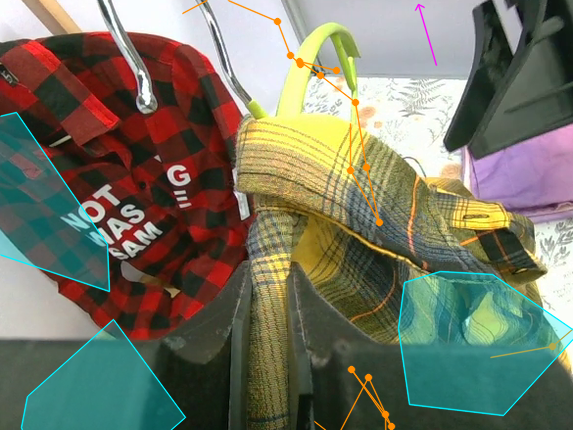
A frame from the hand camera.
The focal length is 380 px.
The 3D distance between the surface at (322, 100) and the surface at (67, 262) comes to 681 mm.
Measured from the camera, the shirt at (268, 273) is 122 mm away.
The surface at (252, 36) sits 900 mm from the camera.
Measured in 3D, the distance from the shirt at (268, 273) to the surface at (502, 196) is 585 mm.
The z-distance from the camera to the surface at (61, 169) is 480 mm.
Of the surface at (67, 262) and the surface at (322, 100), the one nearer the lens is the surface at (67, 262).
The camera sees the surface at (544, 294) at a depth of 509 mm.
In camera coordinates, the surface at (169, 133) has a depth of 474 mm.
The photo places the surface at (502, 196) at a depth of 595 mm.
